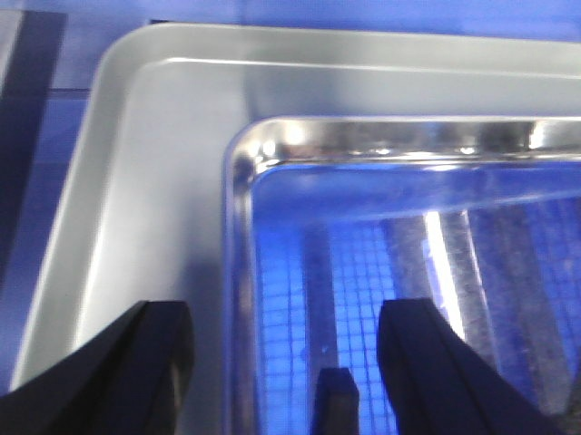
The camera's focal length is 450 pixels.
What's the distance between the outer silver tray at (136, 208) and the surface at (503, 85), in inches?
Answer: 7.9 inches
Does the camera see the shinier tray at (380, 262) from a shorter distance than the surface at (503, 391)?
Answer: nope
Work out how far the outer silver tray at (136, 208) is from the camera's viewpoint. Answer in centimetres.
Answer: 19.2 centimetres
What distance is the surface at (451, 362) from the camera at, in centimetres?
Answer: 8.0 centimetres
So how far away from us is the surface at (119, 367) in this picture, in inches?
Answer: 3.2 inches
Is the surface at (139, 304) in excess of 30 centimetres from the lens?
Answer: nope
